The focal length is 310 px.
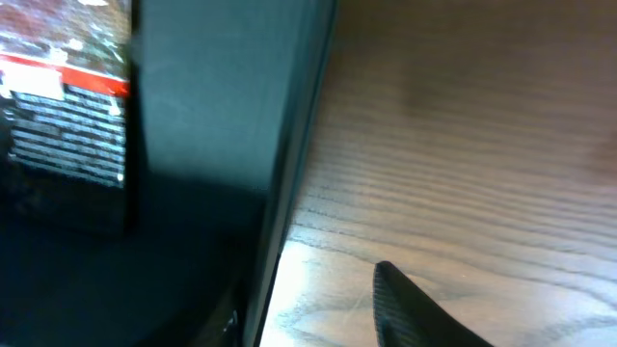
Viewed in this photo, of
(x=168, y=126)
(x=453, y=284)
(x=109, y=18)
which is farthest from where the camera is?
(x=453, y=284)

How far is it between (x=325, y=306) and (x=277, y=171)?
3.39 inches

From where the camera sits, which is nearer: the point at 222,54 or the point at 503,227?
the point at 222,54

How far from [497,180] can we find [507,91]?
0.041 metres

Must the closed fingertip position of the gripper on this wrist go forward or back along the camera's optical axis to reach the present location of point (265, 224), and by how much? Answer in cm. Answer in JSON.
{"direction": "forward", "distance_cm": 6.5}

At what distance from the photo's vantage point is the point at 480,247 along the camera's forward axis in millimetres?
157

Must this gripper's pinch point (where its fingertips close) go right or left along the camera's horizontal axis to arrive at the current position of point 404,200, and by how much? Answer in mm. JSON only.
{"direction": "right", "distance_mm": 48}

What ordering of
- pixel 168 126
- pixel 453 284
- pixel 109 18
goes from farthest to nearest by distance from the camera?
pixel 453 284 → pixel 168 126 → pixel 109 18

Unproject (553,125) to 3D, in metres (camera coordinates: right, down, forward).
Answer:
(0.107, -0.020, 0.134)

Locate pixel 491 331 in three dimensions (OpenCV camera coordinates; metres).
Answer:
(0.105, 0.090, 0.176)

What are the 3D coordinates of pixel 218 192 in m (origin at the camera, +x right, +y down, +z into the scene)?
(-0.043, 0.010, 0.155)

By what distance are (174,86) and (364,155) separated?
0.090 m

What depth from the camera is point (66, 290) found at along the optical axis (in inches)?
5.67

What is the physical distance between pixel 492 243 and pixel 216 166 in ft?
0.466

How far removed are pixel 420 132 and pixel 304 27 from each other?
0.067 m

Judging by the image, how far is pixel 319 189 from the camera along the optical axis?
0.502 feet

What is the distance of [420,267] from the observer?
16.4cm

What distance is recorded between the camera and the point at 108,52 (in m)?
0.126

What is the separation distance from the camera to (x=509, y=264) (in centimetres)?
16.0

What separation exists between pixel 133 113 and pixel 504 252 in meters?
0.192

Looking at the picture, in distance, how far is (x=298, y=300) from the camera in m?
0.178

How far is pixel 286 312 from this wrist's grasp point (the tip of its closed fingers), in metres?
0.100

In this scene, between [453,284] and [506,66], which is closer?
[506,66]

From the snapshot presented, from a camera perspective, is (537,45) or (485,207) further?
(485,207)

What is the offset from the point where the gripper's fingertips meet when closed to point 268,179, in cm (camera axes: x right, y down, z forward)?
(-1.8, -3.1, 5.6)

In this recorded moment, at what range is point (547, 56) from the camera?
12.5 centimetres

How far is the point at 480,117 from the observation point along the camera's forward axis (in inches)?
5.32
